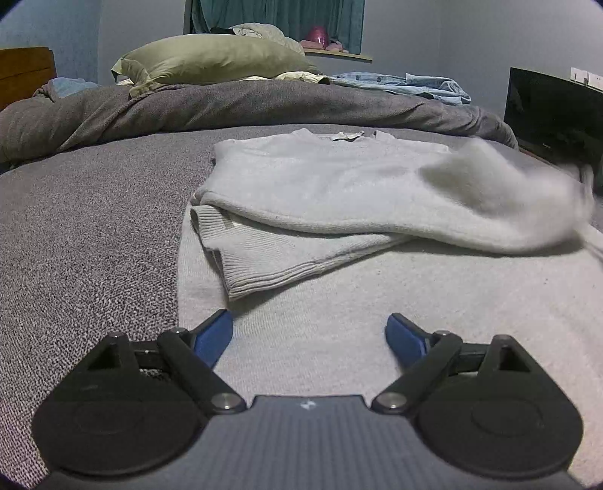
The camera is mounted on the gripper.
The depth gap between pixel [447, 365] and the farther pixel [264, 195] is 12.5 centimeters.
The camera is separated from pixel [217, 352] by 11.3 centimeters.
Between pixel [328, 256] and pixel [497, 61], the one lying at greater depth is pixel [497, 61].
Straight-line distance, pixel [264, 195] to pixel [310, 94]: 52.0 centimeters.
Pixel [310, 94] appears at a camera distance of 59.8 centimeters.
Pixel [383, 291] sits 16.0 centimeters from the camera.
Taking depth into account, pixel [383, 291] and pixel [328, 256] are 3.9 centimeters apart.
